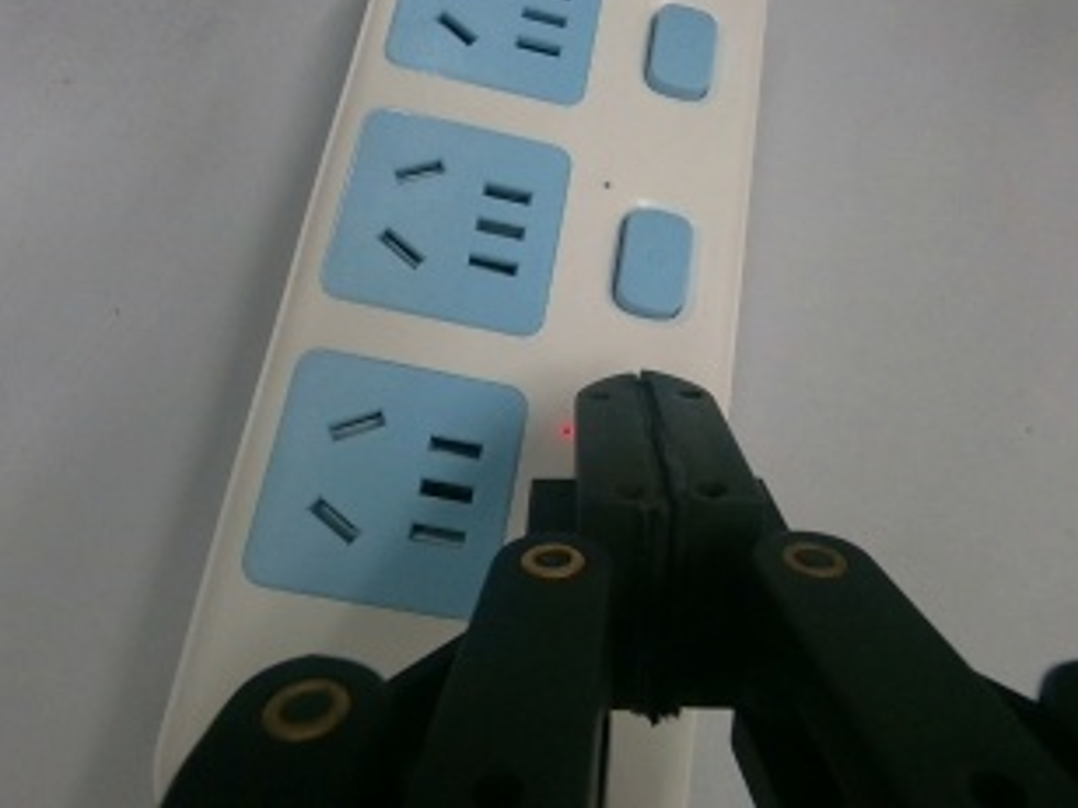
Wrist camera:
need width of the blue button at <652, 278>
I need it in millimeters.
That'd be about 11 mm.
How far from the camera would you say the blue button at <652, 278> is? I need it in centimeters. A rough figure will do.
12 cm, roughly.
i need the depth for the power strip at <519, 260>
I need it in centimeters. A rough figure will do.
12 cm from the camera.
